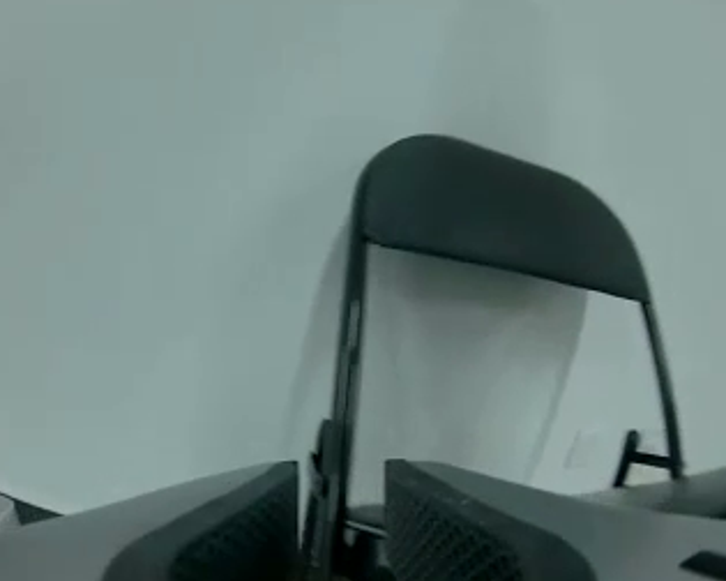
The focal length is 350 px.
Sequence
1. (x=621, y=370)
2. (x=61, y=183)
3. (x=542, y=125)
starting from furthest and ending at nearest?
1. (x=621, y=370)
2. (x=542, y=125)
3. (x=61, y=183)

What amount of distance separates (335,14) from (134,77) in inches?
10.73

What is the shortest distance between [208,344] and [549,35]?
0.682 metres

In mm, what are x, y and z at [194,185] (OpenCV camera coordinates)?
(-205, -130, 390)

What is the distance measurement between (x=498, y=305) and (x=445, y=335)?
0.095 metres

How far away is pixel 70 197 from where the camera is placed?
360 millimetres

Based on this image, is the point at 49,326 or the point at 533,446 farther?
the point at 533,446

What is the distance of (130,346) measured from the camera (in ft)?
1.318

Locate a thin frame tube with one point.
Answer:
(349, 381)

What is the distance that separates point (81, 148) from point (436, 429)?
656mm

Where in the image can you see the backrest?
[489, 215]

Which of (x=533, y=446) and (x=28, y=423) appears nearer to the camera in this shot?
(x=28, y=423)

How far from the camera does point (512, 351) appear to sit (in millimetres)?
531

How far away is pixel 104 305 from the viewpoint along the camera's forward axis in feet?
1.272

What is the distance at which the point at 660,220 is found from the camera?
0.539m

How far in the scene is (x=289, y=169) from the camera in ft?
1.361

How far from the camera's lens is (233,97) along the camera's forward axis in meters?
0.385

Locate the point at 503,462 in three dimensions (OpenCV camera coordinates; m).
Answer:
(0.255, 0.307, 0.568)

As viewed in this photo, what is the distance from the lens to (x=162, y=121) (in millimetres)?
371
